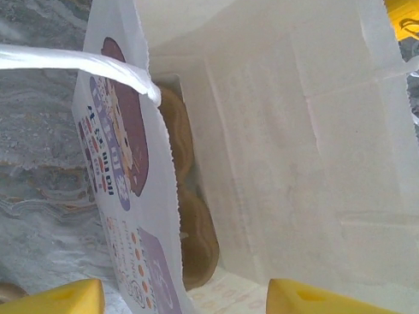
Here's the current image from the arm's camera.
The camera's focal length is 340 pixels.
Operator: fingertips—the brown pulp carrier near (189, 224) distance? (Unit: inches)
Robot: 10.9
